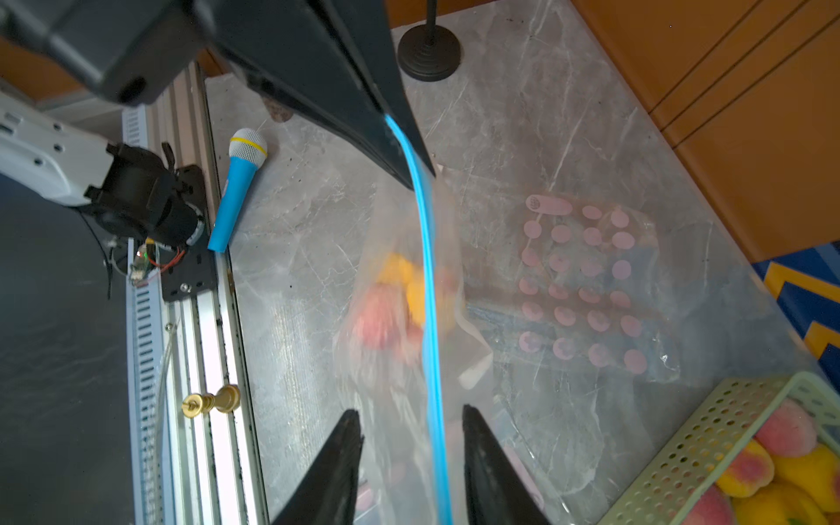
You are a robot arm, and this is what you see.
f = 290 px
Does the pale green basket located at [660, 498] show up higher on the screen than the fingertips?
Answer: No
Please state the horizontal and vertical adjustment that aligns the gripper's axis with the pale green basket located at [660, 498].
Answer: 25.4 cm right and 25.2 cm down
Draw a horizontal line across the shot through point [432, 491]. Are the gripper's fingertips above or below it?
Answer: Above
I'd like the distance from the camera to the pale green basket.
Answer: About 30.0 cm
